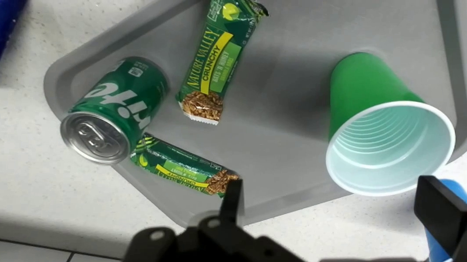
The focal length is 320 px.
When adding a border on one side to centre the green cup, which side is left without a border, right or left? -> left
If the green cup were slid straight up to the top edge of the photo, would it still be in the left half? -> no
